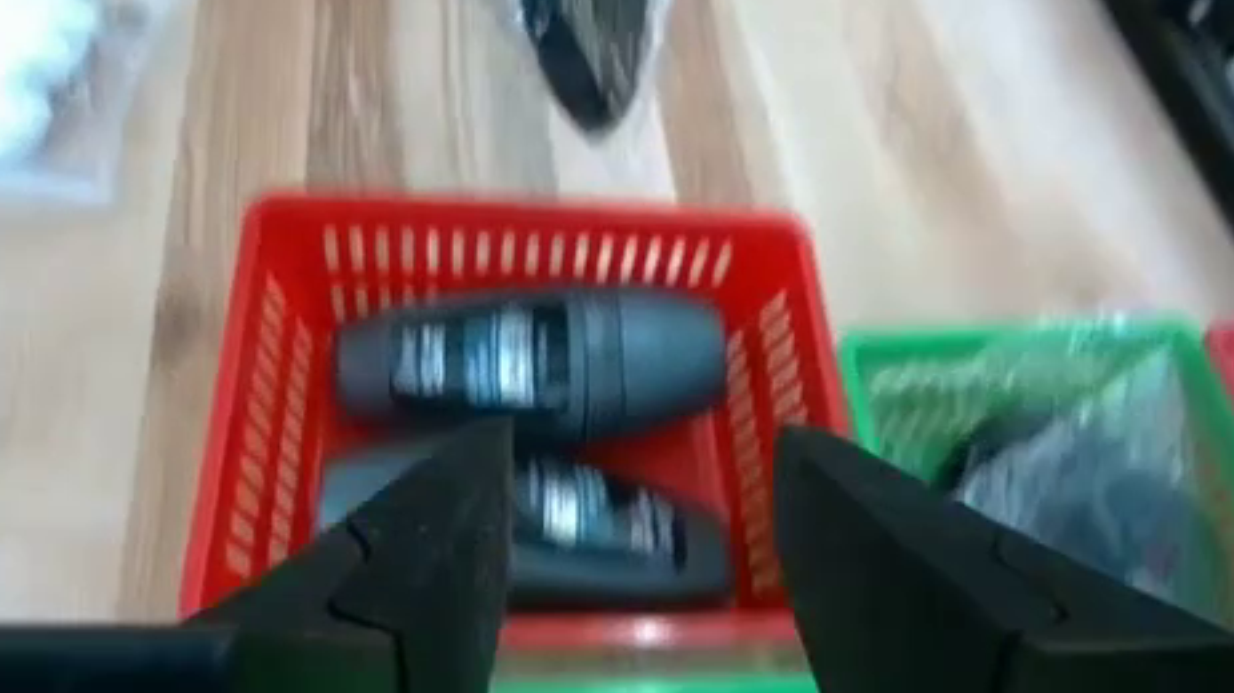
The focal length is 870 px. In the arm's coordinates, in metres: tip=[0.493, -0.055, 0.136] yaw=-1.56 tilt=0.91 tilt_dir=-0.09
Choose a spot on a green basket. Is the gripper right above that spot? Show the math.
Green basket: pixel (918, 414)
Spot straight below the gripper: (547, 623)
Offset right in the picture ≈ 0.098 m
Offset up in the picture ≈ 0.054 m
Picture right, in the arm's axes = (cos(yaw), sin(yaw)) = (cos(-1.56), sin(-1.56)) = (0.011, -1.000)
Picture up, in the arm's axes = (-sin(yaw), cos(yaw)) = (1.000, 0.011)
Move = offset right · picture right + offset up · picture up = 0.098 · (0.011, -1.000) + 0.054 · (1.000, 0.011) = (0.055, -0.097) m
Target = tip + move = (0.493, -0.055) + (0.055, -0.097) = (0.548, -0.152) m
Length of the move = √(0.055² + (-0.097)²) = 0.112 m
Lined up (within 0.02 m)? 0.112 ≥ 0.02, so no
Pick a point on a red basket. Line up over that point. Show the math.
Red basket: pixel (342, 257)
Spot straight below the gripper: (547, 623)
Offset right in the picture ≈ -0.060 m
Offset up in the picture ≈ 0.096 m
Picture right, in the arm's axes = (cos(yaw), sin(yaw)) = (cos(-1.56), sin(-1.56)) = (0.011, -1.000)
Picture up, in the arm's axes = (-sin(yaw), cos(yaw)) = (1.000, 0.011)
Move = offset right · picture right + offset up · picture up = -0.060 · (0.011, -1.000) + 0.096 · (1.000, 0.011) = (0.095, 0.061) m
Target = tip + move = (0.493, -0.055) + (0.095, 0.061) = (0.588, 0.006) m
Length of the move = √(0.095² + 0.061²) = 0.113 m
Lined up already (within 0.02 m)? 0.113 ≥ 0.02, so no
